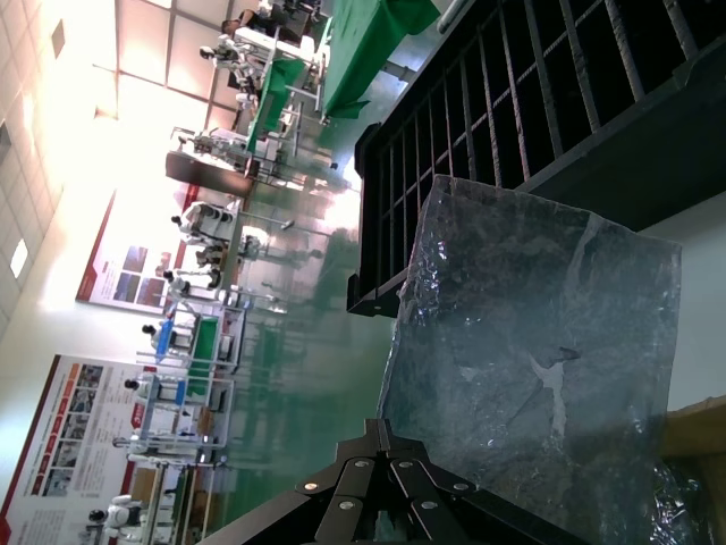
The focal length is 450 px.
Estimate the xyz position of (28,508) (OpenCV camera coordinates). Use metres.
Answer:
(-4.647, 3.333, 6.186)

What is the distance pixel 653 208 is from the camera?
1.333ft

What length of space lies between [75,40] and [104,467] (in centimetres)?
656.1

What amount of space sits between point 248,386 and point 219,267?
1.922m

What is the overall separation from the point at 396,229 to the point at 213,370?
21.590ft

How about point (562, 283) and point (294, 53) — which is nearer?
point (562, 283)

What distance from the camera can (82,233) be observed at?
752.7cm

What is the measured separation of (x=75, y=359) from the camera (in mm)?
6942

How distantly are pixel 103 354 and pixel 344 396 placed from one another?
582.9 centimetres

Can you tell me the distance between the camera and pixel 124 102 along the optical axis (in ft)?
26.446

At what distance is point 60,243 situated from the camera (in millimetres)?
7353

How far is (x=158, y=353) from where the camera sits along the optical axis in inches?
247.04

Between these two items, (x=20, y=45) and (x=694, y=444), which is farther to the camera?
(x=20, y=45)

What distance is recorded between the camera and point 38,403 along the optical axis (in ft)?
21.562

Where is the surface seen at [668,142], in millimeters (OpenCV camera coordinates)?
(233, -96, 332)

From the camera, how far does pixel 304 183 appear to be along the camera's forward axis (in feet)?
17.675

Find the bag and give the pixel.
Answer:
(533, 363)

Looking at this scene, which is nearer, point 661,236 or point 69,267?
point 661,236
